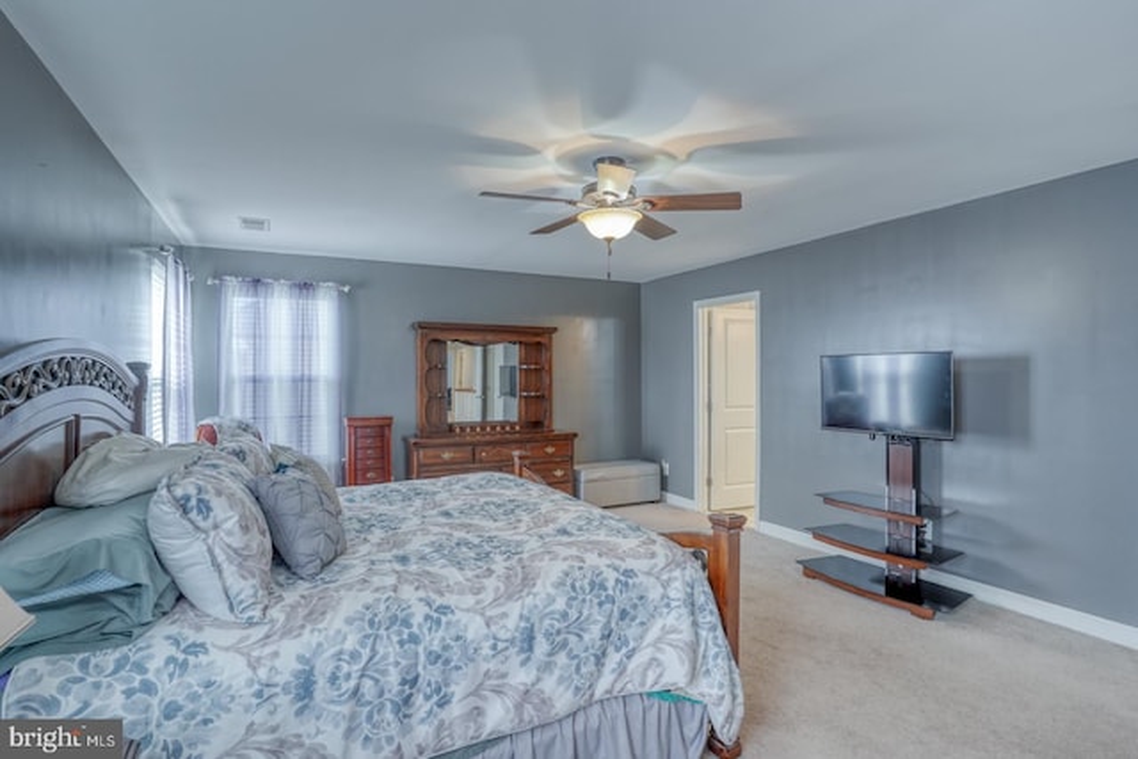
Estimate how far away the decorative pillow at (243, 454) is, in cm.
246.7
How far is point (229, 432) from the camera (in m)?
3.232
